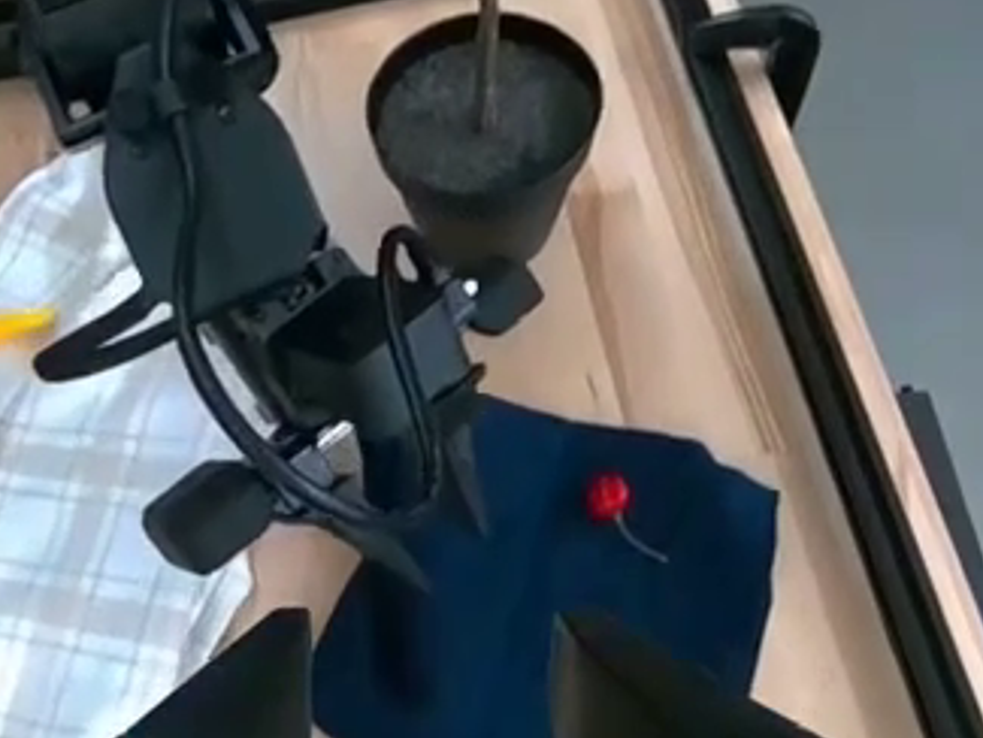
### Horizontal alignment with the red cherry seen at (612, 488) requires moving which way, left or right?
Right.

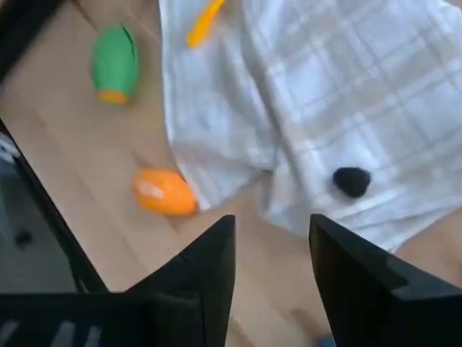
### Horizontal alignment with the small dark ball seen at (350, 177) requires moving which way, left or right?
Right.

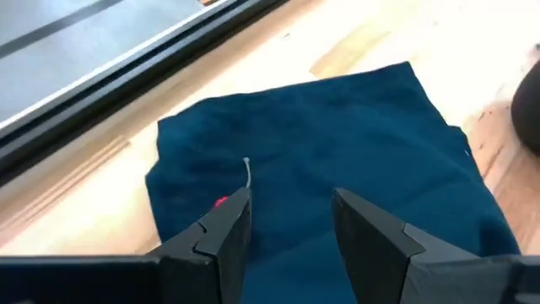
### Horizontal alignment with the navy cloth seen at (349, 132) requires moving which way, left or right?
Right.

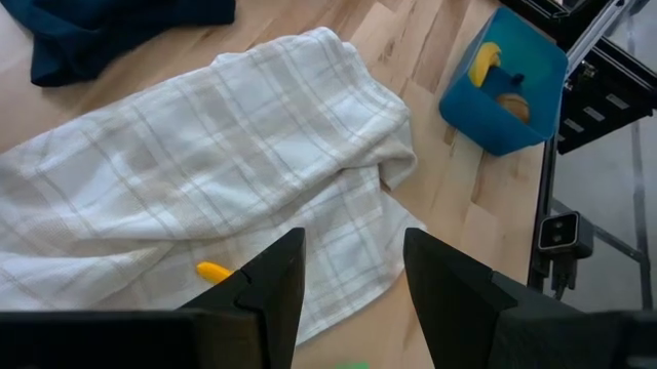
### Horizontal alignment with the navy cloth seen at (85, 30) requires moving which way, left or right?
Left.

